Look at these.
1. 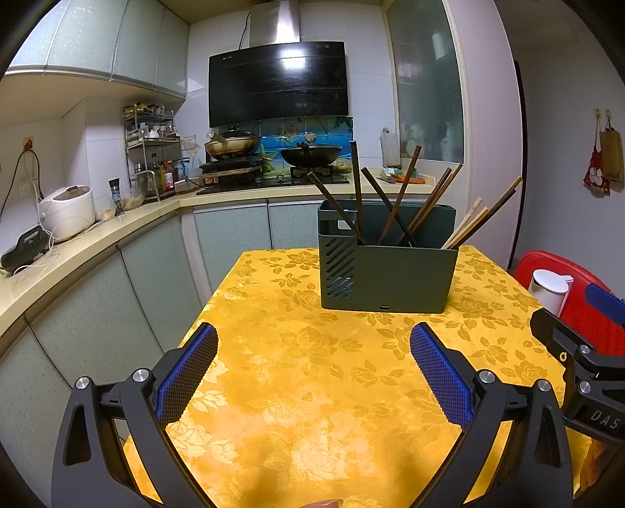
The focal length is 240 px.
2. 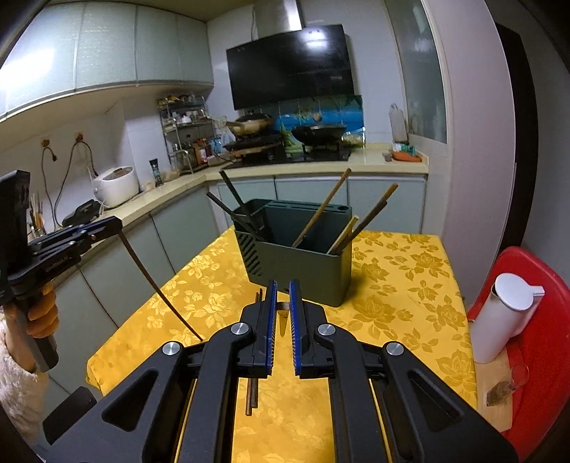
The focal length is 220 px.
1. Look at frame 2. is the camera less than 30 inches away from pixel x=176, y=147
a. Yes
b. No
b.
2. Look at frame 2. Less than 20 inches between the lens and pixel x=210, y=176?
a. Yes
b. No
b.
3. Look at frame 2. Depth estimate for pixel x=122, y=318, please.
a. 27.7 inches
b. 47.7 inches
a.
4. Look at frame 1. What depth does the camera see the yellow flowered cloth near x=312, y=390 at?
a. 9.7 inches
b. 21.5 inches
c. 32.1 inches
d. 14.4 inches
a.
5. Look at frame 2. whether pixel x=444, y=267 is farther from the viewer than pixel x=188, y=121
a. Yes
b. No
b.
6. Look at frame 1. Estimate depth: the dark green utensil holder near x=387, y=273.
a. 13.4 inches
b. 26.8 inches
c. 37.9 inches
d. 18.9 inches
a.
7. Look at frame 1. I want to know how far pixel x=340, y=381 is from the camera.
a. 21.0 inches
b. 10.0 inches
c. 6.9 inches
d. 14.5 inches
b.
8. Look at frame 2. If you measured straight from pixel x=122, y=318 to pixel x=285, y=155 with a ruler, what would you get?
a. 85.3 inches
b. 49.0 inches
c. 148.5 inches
b.
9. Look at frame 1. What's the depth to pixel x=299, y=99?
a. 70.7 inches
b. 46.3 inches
b.
